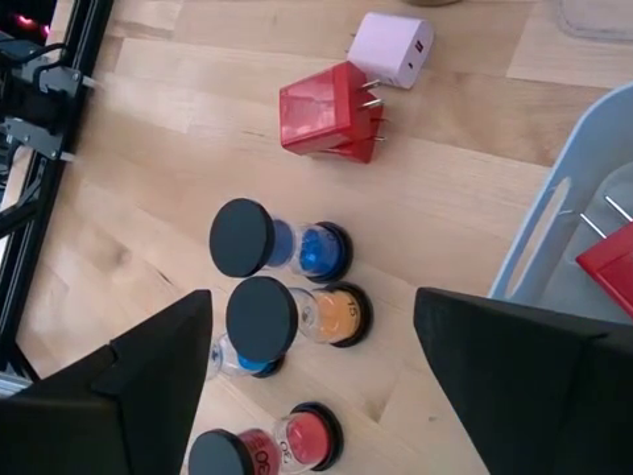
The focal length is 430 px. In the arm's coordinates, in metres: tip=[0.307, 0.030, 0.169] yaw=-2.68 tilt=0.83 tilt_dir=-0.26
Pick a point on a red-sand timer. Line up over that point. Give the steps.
Red-sand timer: pixel (300, 449)
Going straight down, the gripper lands at: (497, 305)
Error right in the picture ~ -0.122 m
Error up in the picture ~ -0.098 m
Picture right, in the arm's axes = (cos(yaw), sin(yaw)) = (cos(-2.68), sin(-2.68)) = (-0.895, -0.445)
Picture up, in the arm's axes = (-sin(yaw), cos(yaw)) = (0.445, -0.895)
Move = error right * picture right + error up * picture up = -0.122 * (-0.895, -0.445) + (-0.098) * (0.445, -0.895) = (0.066, 0.142) m
Goal = tip + move = (0.307, 0.030) + (0.066, 0.142) = (0.373, 0.172) m
Distance to move = sqrt(0.066**2 + 0.142**2) = 0.157 m
Lined up before moving (within 0.02 m)? 0.157 >= 0.02, so no
